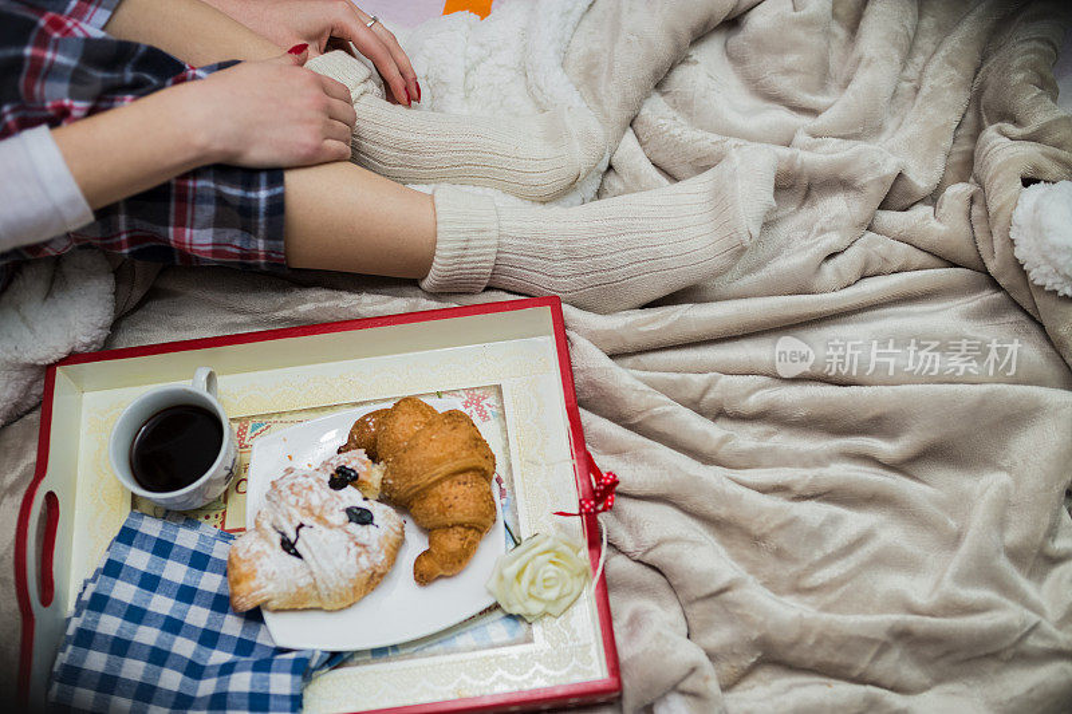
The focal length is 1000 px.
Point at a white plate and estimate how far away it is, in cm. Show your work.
Location: (398, 586)
Edges: (272, 436), (430, 634)
Size in pixels = sqrt((430 - 272)**2 + (634 - 436)**2) = 253 px
Physical size ~ 19.2 cm
Depth = focal length * physical size / size in pixels = 1000 * 19.2 / 253 = 75.9 cm
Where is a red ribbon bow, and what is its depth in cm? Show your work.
Location: (598, 492)
Edges: (583, 515), (607, 472)
Size in pixels = sqrt((607 - 583)**2 + (515 - 472)**2) = 49 px
Physical size ~ 3.8 cm
Depth = focal length * physical size / size in pixels = 1000 * 3.8 / 49 = 77.6 cm
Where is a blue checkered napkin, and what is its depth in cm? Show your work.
Location: (172, 632)
Edges: (78, 603), (308, 675)
Size in pixels = sqrt((308 - 78)**2 + (675 - 603)**2) = 241 px
Physical size ~ 18.2 cm
Depth = focal length * physical size / size in pixels = 1000 * 18.2 / 241 = 75.5 cm
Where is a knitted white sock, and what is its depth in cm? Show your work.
Location: (606, 239)
Edges: (432, 265), (767, 212)
Size in pixels = sqrt((767 - 432)**2 + (265 - 212)**2) = 339 px
Physical size ~ 29.8 cm
Depth = focal length * physical size / size in pixels = 1000 * 29.8 / 339 = 87.9 cm
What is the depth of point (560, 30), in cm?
96.9
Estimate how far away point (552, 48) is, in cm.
96.4
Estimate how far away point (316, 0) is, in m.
0.932
